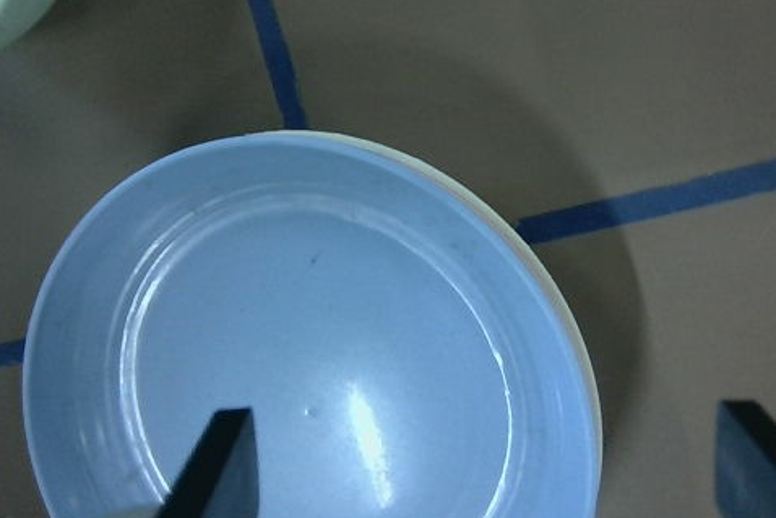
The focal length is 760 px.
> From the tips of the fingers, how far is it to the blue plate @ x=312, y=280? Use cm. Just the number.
13
